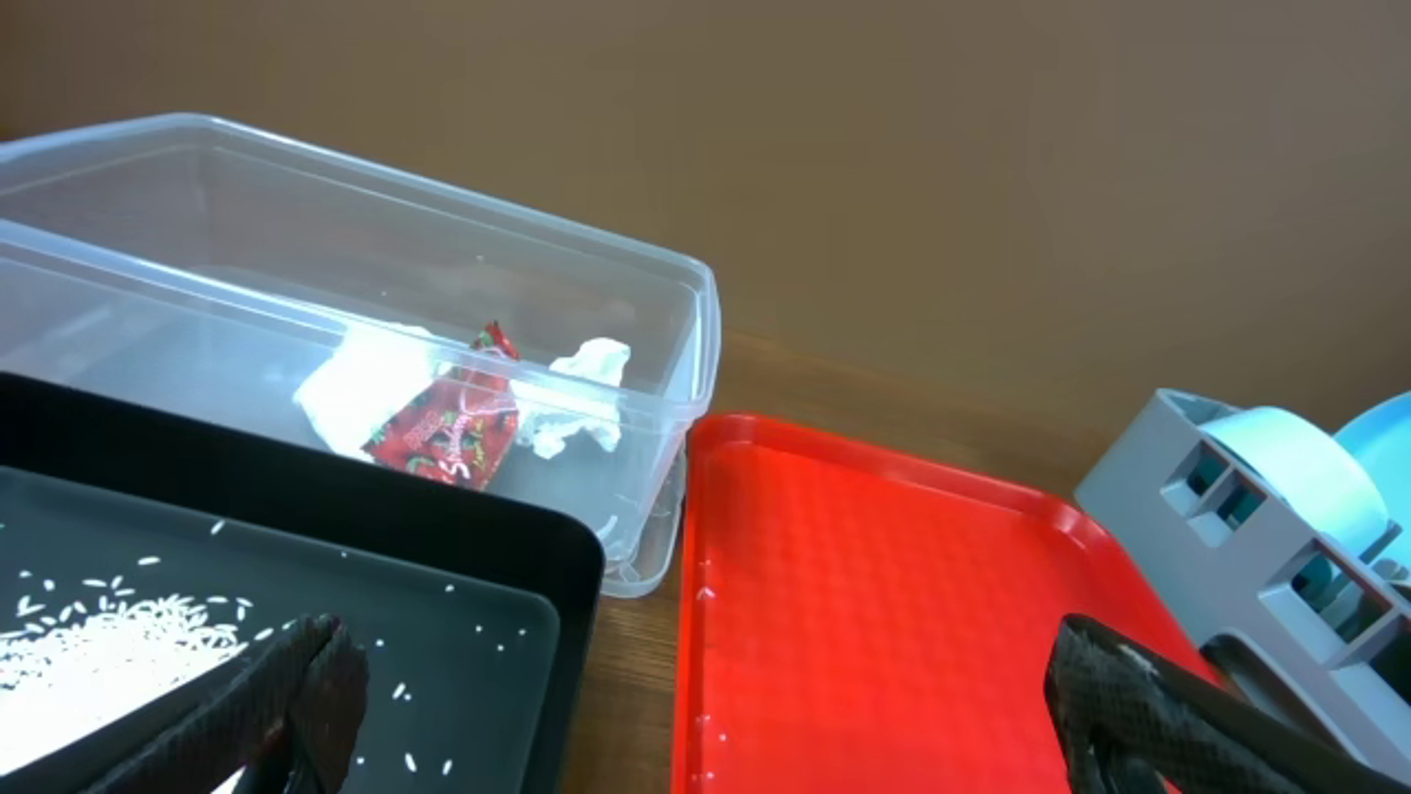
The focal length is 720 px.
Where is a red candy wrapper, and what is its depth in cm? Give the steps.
Pixel: (448, 437)
Opposite edges: (405, 410), (513, 441)
Size in pixels = sqrt((513 - 405)**2 + (441 - 410)**2) = 112 px
Real size ~ 4.7 cm
Distance from the camera = focal length * real size / size in pixels = 720 * 4.7 / 112 = 30.2 cm
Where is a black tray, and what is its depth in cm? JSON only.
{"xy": [457, 572], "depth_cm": 30.9}
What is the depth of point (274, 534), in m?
0.298
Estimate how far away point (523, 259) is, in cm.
42.9
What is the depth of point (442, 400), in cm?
29.2
